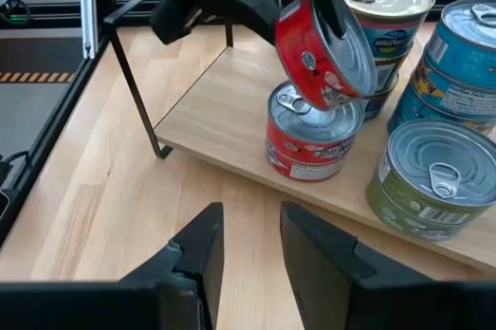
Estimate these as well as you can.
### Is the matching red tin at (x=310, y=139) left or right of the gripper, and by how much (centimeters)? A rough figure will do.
6 right

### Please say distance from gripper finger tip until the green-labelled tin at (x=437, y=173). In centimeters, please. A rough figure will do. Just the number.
20

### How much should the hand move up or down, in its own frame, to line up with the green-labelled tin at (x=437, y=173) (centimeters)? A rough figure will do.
3 down

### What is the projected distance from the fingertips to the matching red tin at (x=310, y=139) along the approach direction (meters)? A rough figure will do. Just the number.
0.15

